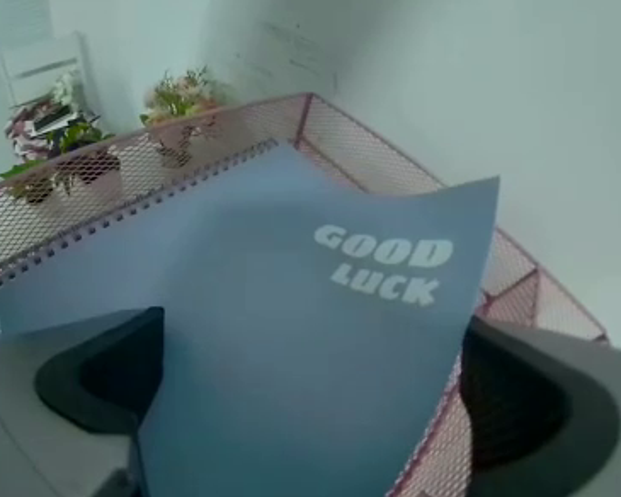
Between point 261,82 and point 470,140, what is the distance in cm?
27.9

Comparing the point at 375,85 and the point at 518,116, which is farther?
the point at 375,85

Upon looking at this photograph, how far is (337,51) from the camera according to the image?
0.220 metres

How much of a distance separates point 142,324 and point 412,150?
257mm

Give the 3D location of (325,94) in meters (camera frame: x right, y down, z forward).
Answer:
(0.019, -0.176, 0.260)

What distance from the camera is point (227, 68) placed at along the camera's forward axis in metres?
0.328

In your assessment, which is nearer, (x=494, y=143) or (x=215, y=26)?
(x=494, y=143)

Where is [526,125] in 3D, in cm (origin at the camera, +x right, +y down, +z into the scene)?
(17.6, -9.1, 15.5)

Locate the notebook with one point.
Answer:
(303, 327)

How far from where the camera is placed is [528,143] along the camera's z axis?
6.40 inches

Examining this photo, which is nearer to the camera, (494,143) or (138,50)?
(494,143)

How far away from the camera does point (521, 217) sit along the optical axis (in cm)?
20.1

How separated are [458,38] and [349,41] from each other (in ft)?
0.358

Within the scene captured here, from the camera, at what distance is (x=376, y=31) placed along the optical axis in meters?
0.185

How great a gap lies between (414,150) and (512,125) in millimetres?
95

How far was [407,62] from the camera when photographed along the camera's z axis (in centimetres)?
18.8

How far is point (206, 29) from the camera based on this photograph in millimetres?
303

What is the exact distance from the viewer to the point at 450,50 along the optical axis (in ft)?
0.524
